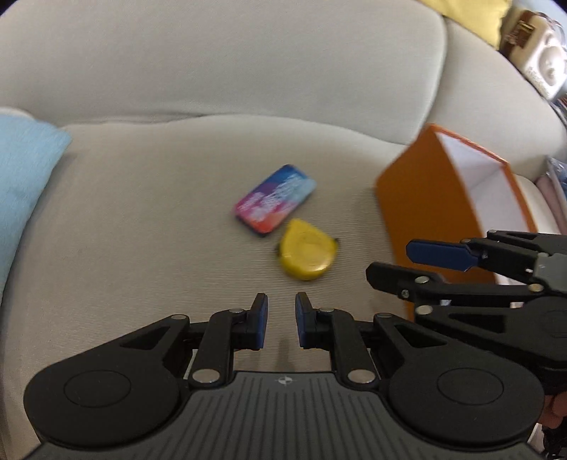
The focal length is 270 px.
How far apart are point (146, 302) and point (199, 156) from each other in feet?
0.602

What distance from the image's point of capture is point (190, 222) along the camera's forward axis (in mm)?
259

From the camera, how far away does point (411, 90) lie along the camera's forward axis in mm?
382

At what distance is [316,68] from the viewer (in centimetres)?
33.7

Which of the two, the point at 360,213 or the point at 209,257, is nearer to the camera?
the point at 209,257

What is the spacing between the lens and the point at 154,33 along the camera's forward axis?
0.811ft

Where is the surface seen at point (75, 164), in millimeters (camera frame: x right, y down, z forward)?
(-281, -97, 252)

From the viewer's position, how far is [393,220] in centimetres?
29.6

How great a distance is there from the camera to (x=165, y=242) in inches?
9.56

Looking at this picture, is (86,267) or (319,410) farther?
(86,267)

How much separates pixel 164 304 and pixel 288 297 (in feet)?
0.384

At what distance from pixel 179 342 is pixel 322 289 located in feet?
0.634

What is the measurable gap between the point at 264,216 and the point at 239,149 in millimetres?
113

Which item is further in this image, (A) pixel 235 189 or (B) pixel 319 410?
(A) pixel 235 189

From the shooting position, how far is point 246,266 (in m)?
0.253

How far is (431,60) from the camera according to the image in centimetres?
34.5

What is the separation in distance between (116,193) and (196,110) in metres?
0.174

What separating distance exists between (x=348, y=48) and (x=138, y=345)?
1.412 feet

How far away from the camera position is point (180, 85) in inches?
12.28

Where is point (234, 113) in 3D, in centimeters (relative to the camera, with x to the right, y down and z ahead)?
(-8.5, -18.7, 35.8)

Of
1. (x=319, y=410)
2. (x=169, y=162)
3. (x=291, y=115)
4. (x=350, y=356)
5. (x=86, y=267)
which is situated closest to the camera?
(x=319, y=410)

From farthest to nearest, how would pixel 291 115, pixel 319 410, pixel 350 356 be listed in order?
pixel 291 115
pixel 350 356
pixel 319 410

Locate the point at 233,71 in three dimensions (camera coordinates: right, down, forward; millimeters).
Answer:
(-82, -238, 317)
